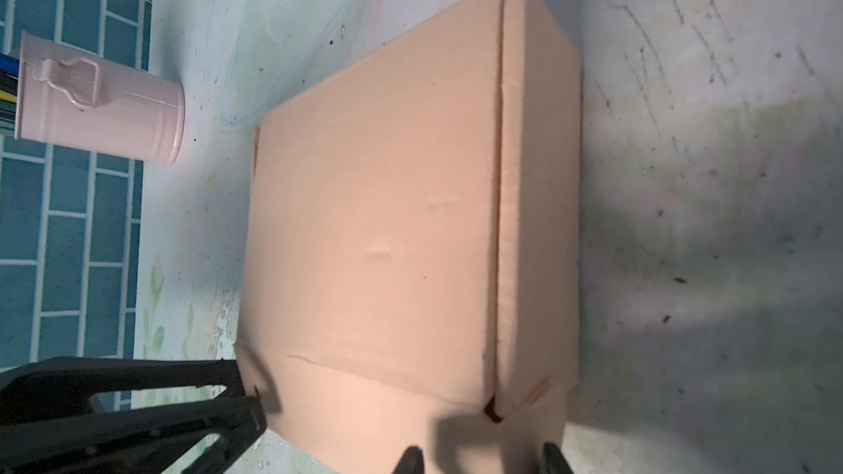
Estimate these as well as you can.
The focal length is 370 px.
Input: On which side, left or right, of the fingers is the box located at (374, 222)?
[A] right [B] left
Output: B
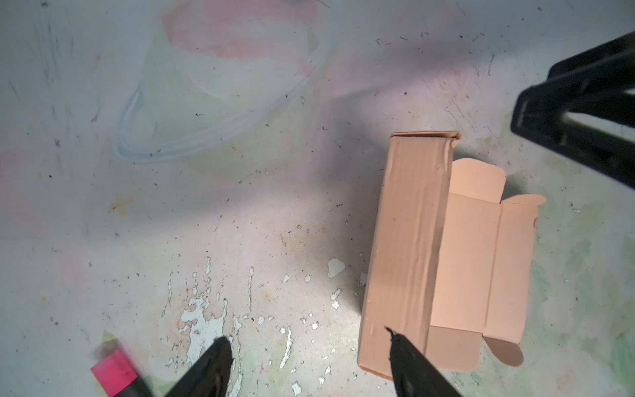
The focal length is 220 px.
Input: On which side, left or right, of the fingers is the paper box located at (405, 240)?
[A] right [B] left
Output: A
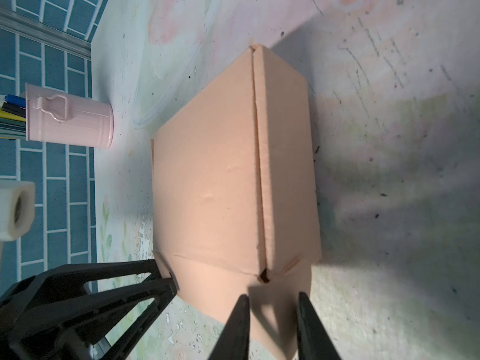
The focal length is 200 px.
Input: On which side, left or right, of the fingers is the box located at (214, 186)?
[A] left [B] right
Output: A
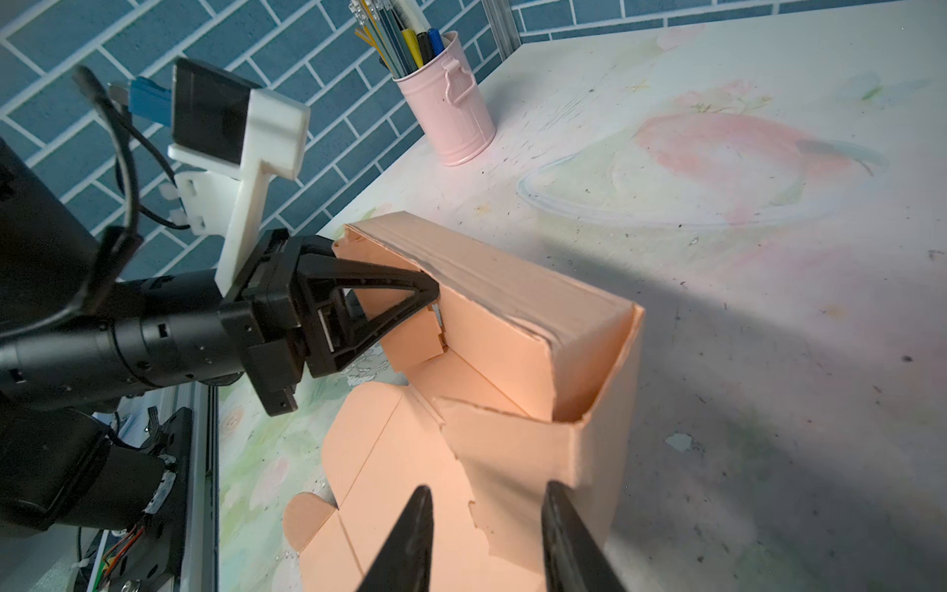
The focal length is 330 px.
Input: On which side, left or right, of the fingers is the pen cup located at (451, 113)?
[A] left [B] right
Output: A
